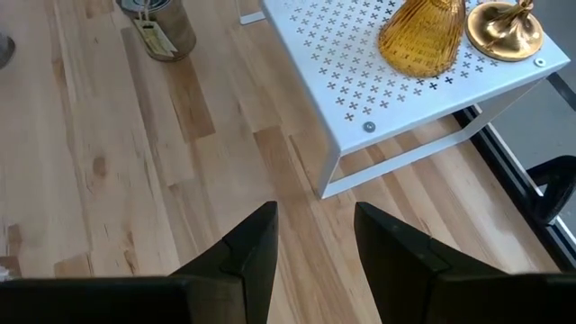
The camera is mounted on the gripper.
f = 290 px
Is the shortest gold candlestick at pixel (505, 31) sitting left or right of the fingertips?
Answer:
My answer: right.
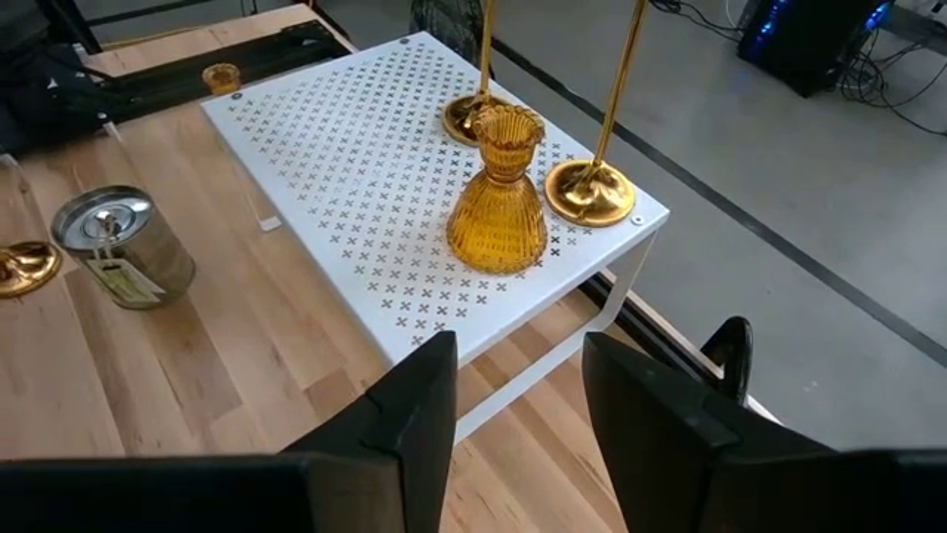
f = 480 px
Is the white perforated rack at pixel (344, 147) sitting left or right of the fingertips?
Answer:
My answer: left.
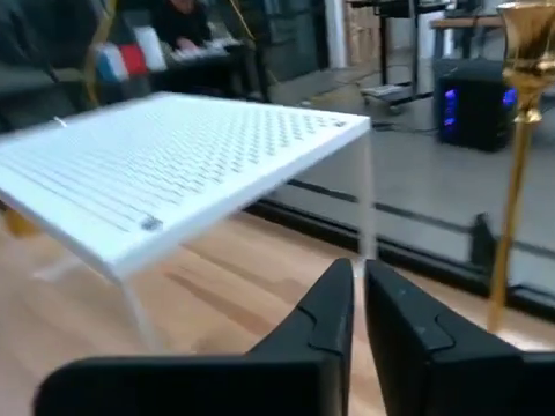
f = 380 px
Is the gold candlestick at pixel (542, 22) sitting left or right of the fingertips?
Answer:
My answer: right.
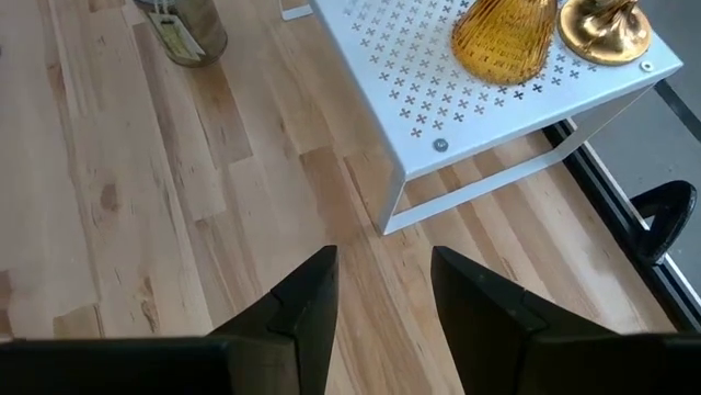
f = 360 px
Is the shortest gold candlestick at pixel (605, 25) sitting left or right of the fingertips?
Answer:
My answer: right.
